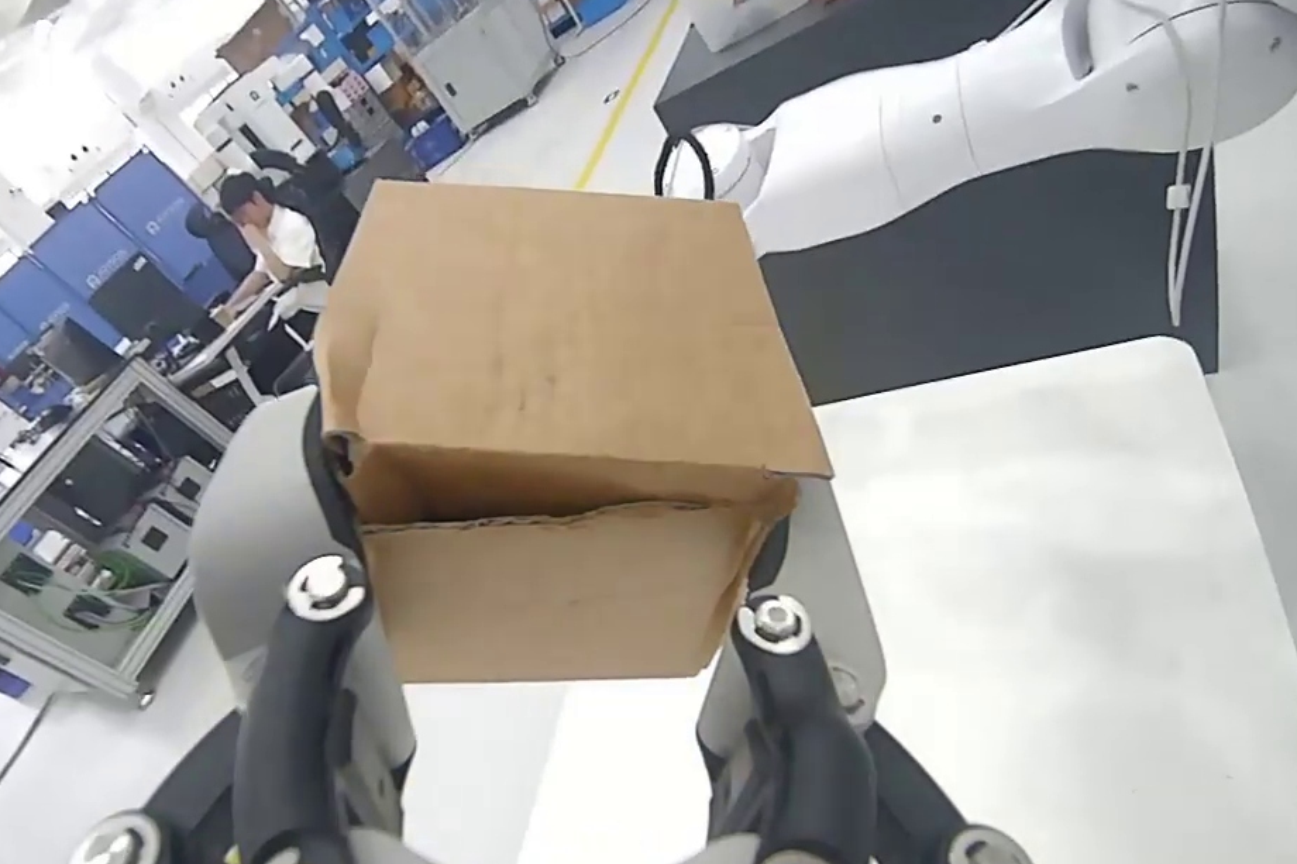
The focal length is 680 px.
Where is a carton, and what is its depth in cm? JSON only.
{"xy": [560, 379], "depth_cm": 10.5}
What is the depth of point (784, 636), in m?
0.087
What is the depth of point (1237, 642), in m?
0.426
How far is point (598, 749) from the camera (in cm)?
67.3
